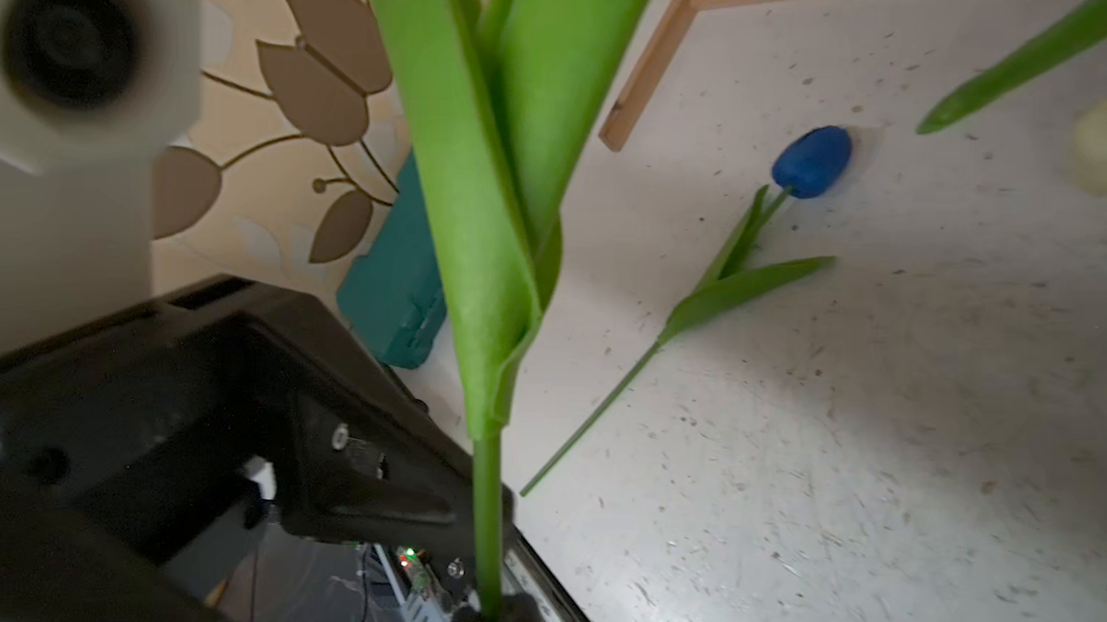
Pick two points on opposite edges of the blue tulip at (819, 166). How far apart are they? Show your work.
Actual size ≈ 3.3 cm
Opposite edges: (795, 142), (835, 182)
Apparent size = sqrt((835 - 795)^2 + (182 - 142)^2) = 57 px
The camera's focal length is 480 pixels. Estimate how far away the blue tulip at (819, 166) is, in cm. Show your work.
Depth = focal length * actual size / apparent size = 480 * 3.3 / 57 = 27.8 cm
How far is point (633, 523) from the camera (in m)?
0.33
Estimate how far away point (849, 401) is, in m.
0.27
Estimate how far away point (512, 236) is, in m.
0.07
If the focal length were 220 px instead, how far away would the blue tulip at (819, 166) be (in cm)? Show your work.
Depth = focal length * actual size / apparent size = 220 * 3.3 / 57 = 12.7 cm
